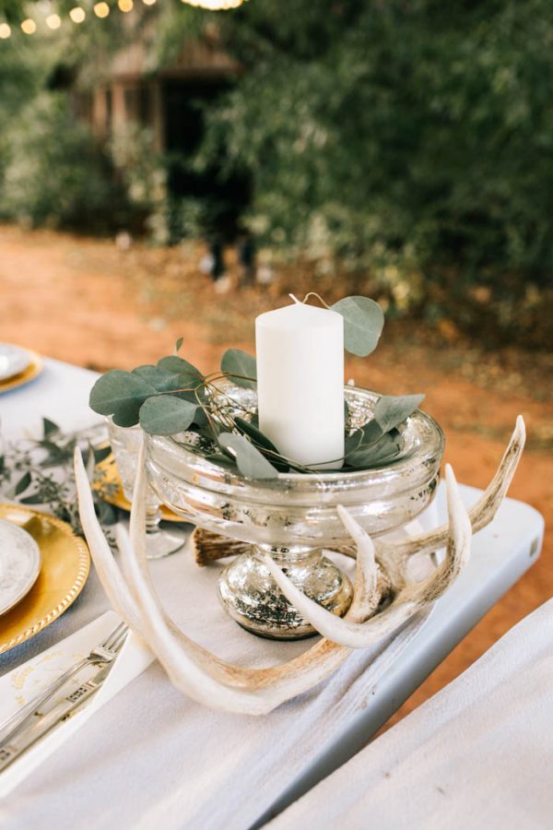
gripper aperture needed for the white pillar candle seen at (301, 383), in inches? 2.8 inches
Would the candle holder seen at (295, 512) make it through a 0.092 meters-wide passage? no
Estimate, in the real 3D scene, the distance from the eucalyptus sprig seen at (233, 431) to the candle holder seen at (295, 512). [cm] 12.2 centimeters
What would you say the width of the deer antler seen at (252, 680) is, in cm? 25.0 centimeters
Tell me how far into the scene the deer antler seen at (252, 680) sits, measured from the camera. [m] 0.876 meters
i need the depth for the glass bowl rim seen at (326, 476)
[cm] 87.6 centimeters
